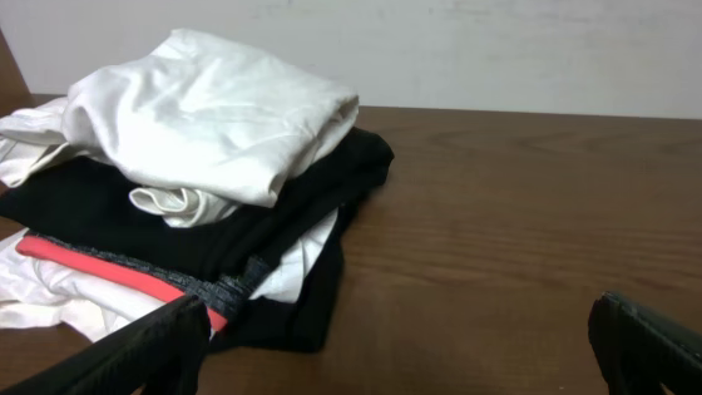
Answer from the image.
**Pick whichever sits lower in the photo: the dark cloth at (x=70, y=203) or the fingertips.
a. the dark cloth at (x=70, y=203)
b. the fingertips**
b.

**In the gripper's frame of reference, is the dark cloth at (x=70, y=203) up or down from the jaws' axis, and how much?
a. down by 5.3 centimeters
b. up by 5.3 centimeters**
a.

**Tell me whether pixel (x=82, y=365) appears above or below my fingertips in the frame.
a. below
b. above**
a.

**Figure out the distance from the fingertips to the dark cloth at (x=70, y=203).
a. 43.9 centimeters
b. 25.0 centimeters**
b.

